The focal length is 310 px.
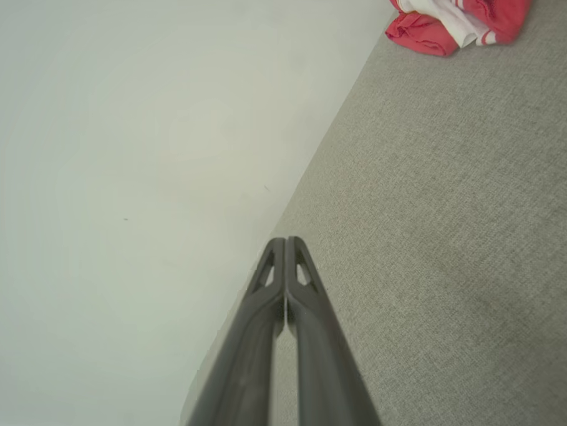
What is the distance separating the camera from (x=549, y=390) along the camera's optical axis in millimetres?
112

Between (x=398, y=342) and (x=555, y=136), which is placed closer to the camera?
(x=555, y=136)

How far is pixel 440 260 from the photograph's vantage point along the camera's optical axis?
0.596 feet

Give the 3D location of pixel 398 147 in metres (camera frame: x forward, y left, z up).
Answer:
(0.271, -0.102, 0.058)

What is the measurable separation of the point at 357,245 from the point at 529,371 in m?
0.155

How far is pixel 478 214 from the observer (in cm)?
17.1

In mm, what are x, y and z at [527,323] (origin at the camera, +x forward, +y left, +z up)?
(128, -111, -50)

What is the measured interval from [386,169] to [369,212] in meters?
0.042

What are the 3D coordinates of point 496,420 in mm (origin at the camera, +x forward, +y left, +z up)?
(124, -97, -94)

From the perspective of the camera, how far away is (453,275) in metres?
0.170

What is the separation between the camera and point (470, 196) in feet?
0.595

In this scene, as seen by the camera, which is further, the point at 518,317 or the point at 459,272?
the point at 459,272

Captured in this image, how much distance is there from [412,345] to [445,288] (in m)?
0.040

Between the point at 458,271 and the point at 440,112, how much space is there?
13.3cm

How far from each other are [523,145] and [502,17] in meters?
0.085

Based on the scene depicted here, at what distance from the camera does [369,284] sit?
0.229 metres

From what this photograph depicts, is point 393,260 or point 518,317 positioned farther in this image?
point 393,260

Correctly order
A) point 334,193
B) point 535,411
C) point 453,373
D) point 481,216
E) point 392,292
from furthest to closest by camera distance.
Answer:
point 334,193, point 392,292, point 481,216, point 453,373, point 535,411

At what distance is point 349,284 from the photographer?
25.0 cm

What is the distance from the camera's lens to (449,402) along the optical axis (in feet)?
0.474

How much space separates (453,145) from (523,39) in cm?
7.6

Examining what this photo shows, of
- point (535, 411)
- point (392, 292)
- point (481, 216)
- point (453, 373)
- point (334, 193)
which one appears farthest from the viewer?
point (334, 193)

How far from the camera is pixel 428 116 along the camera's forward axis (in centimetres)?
25.0
